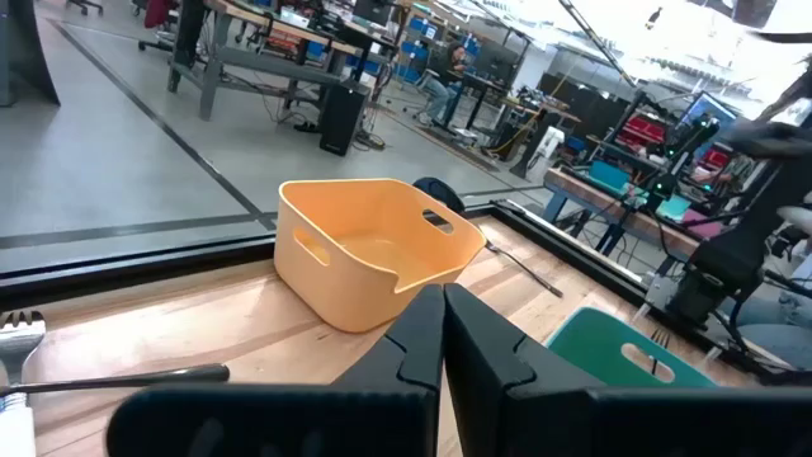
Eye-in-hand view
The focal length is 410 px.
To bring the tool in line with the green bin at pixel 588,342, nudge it right.
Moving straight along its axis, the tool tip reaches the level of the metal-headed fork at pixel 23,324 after 106mm.
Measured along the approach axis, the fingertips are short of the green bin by 231mm.
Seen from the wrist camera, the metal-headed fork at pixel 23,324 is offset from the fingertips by 233mm to the left.
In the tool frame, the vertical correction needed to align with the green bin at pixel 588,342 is 173mm down.
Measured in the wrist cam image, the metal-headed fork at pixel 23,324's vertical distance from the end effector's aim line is 75mm down.
